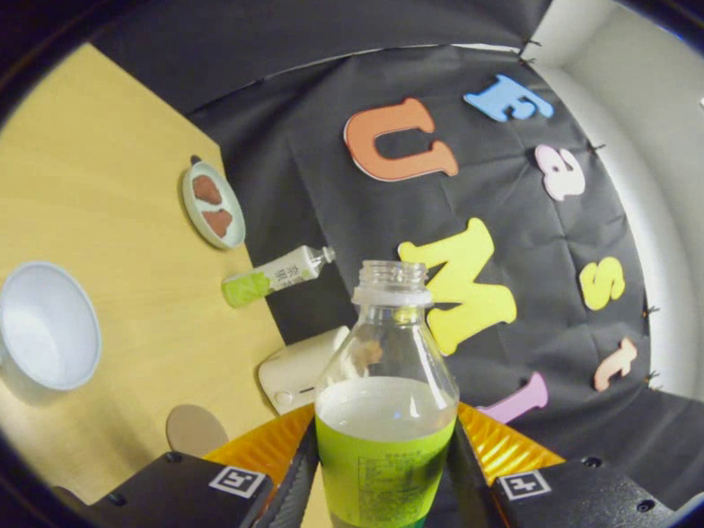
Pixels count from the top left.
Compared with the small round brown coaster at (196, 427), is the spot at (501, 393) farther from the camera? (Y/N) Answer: Y
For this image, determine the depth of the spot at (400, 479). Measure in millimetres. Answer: 84 mm
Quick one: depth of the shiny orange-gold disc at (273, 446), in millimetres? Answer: 90 mm
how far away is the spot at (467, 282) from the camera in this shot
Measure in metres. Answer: 0.757 m
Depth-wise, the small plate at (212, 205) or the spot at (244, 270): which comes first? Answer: the small plate at (212, 205)
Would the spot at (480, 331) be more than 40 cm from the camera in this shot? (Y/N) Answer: Y
